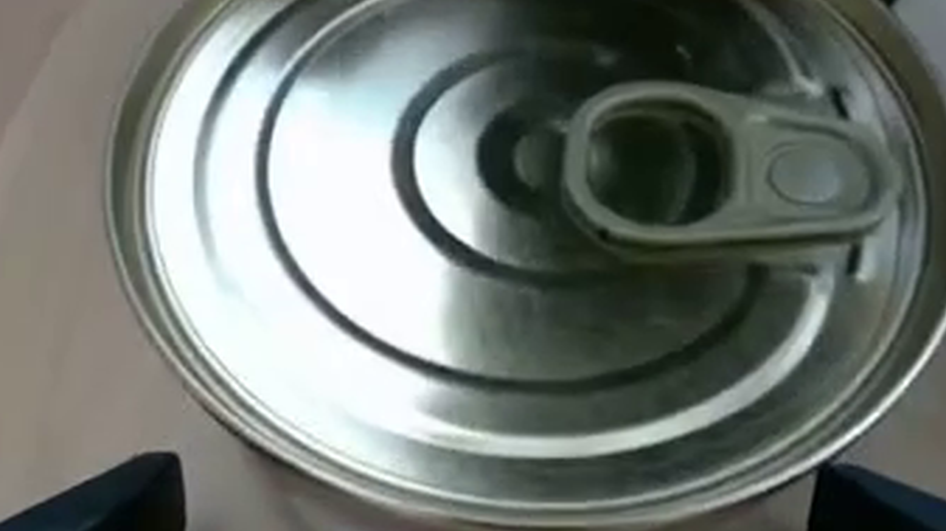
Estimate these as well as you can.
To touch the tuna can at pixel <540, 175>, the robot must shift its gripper 0.003 metres to the right, 0.040 metres up and 0.003 metres back.
